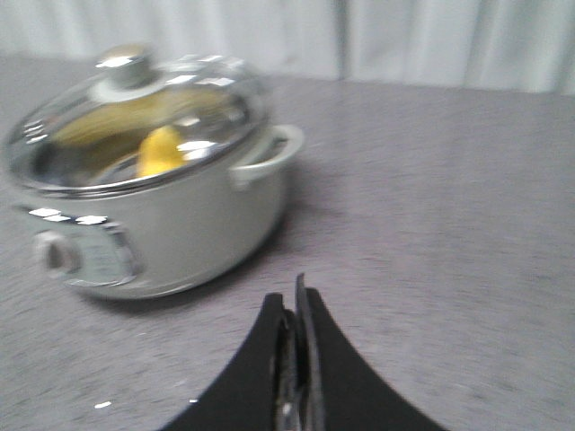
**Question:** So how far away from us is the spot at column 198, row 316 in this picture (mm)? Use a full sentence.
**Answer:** From where the picture was taken, the spot at column 198, row 316 is about 402 millimetres away.

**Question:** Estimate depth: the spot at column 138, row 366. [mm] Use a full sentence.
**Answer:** In this image, the depth of the spot at column 138, row 366 is roughly 369 millimetres.

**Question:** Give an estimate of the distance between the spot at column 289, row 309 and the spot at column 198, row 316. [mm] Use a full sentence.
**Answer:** A string stretched from the spot at column 289, row 309 to the spot at column 198, row 316 would measure 321 millimetres.

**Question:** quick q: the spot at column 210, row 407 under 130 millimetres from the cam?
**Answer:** yes

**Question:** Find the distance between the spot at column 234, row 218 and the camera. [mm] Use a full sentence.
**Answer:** The camera's distance to the spot at column 234, row 218 comes out to 385 millimetres.

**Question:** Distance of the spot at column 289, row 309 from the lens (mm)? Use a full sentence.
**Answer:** The range from the camera to the spot at column 289, row 309 is 101 millimetres.

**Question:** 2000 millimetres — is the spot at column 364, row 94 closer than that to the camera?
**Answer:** yes

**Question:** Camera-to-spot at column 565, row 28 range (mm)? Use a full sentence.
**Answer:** The camera's distance to the spot at column 565, row 28 comes out to 582 millimetres.

